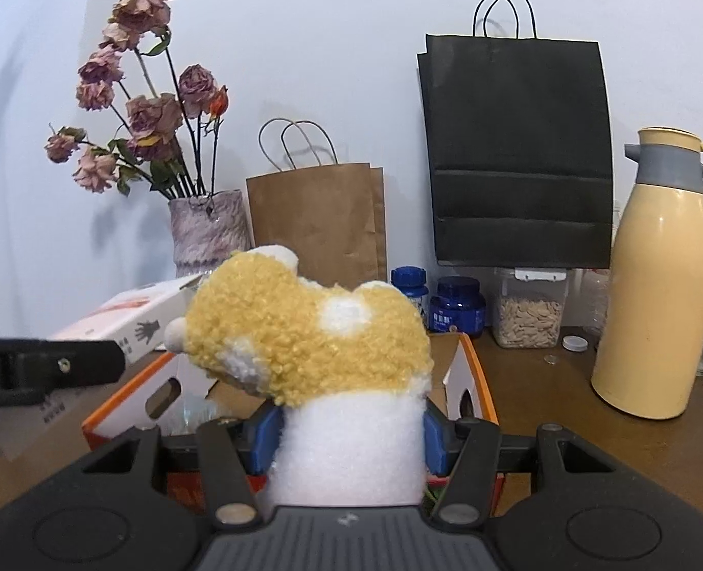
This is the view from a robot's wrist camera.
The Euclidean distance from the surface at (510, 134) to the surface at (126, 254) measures 0.762 metres.
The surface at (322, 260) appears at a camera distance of 0.562 metres.
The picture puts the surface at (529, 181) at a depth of 0.447 metres.
